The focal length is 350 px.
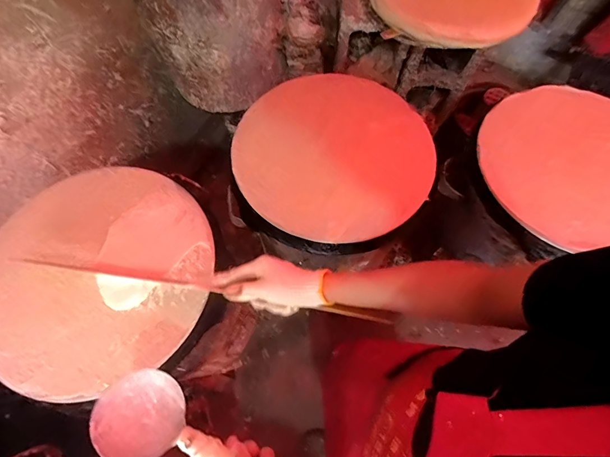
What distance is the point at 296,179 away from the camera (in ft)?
2.061

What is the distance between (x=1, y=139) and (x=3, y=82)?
0.139m

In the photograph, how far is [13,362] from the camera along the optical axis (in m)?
0.504

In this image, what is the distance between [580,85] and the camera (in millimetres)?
1603

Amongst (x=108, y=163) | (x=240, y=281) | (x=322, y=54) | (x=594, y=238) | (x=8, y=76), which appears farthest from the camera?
(x=108, y=163)

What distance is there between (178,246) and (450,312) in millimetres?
416

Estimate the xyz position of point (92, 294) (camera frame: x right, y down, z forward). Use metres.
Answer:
(-0.325, 0.101, 0.531)

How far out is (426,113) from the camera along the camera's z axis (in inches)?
45.05

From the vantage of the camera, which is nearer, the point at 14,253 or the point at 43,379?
the point at 43,379

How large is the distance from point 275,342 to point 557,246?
93.7cm

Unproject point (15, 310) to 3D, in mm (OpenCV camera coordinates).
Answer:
(-444, 126, 532)

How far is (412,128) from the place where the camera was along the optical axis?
668mm

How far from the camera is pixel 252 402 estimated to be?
121.5 centimetres

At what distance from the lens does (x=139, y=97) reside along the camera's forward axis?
1148 mm

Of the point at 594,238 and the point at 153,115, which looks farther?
the point at 153,115

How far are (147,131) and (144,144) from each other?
0.051 metres

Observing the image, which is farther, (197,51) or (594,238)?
(197,51)

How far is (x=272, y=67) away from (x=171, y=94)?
1.552ft

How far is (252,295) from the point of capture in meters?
0.468

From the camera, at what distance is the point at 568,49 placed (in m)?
1.864

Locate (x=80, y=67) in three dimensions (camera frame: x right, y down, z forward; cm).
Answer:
(-59.7, -43.1, 92.4)

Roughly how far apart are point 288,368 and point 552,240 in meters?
0.948

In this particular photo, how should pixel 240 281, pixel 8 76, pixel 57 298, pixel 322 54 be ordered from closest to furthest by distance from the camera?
pixel 240 281 → pixel 57 298 → pixel 8 76 → pixel 322 54
